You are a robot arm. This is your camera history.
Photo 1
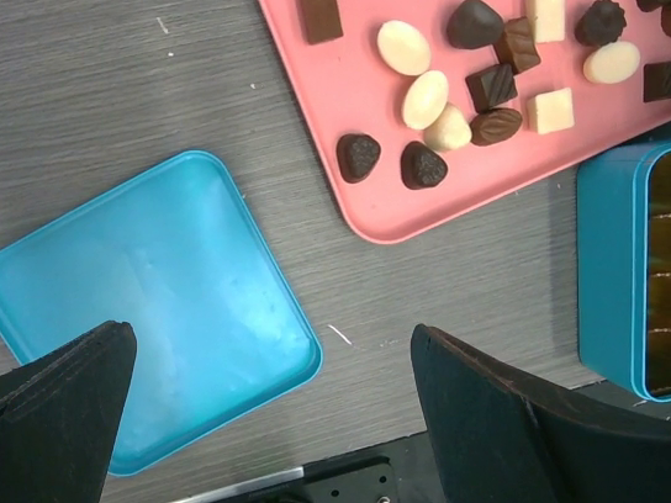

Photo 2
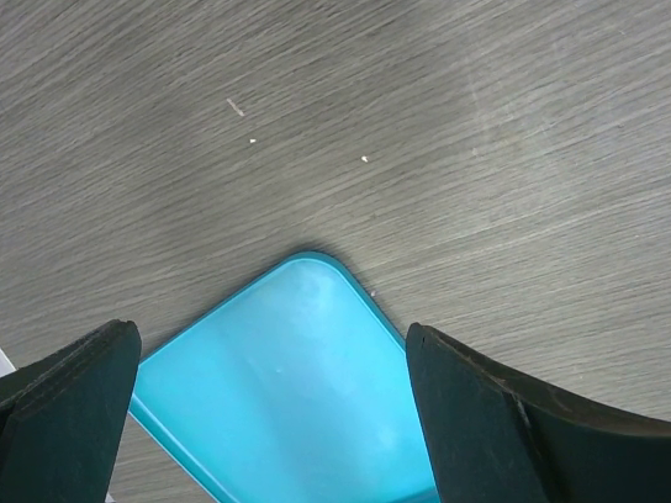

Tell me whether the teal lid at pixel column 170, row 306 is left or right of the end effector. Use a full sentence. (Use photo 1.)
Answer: In the photo, the teal lid at pixel column 170, row 306 is found to the left of the gripper.
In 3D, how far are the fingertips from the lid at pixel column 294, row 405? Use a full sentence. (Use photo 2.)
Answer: Measured from the fingertips, the lid at pixel column 294, row 405 is 0.169 metres away.
